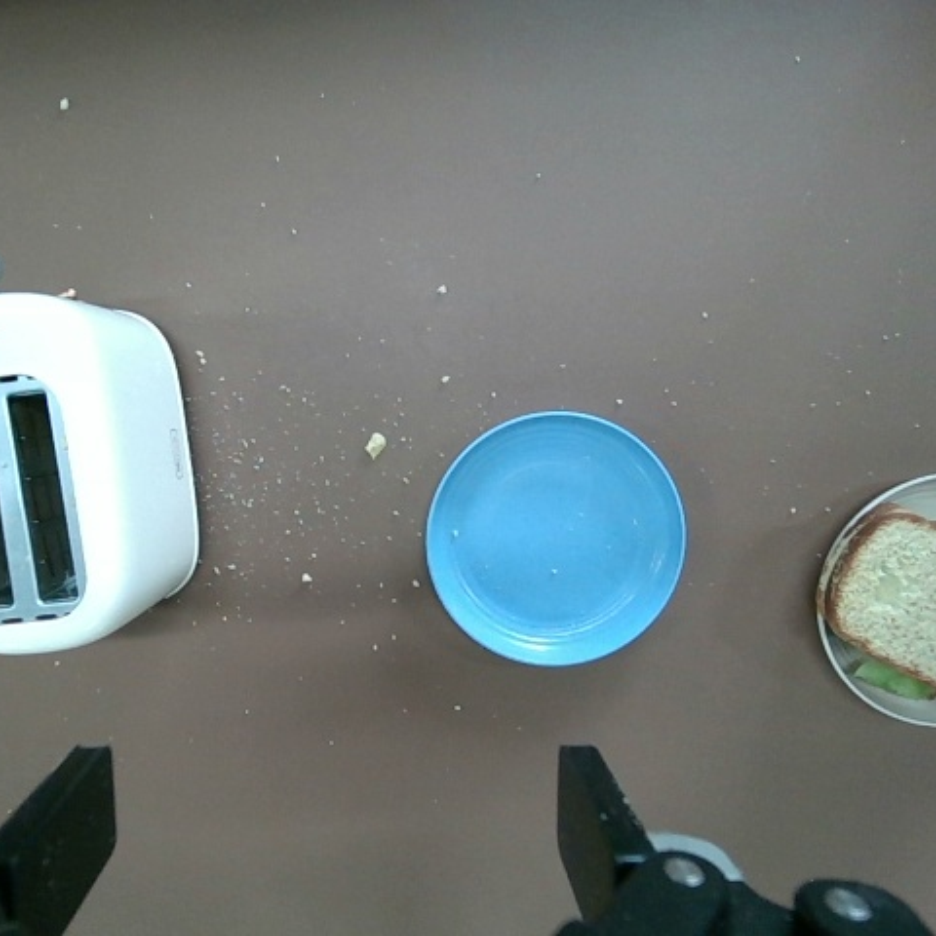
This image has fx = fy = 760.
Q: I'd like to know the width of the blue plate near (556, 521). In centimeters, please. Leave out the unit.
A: 19.7
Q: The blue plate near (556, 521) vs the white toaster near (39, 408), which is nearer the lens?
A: white toaster
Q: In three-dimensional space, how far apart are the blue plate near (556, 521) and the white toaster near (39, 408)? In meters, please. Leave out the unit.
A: 0.379
